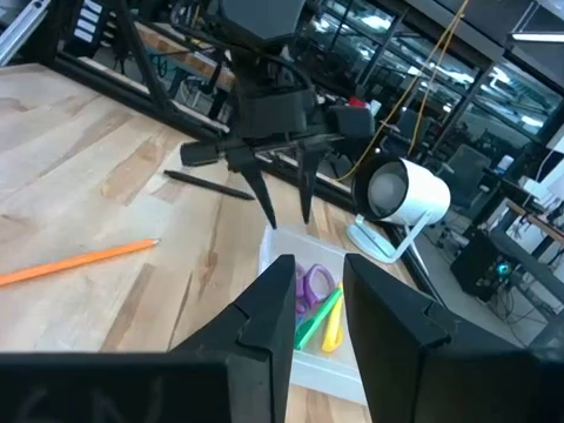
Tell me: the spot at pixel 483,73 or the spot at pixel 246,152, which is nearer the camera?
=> spot at pixel 246,152
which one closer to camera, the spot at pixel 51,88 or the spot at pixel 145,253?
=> spot at pixel 145,253
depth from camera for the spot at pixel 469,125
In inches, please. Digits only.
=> 170
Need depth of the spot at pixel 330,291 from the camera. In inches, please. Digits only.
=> 18
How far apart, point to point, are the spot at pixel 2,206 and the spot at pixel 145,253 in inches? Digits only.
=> 5
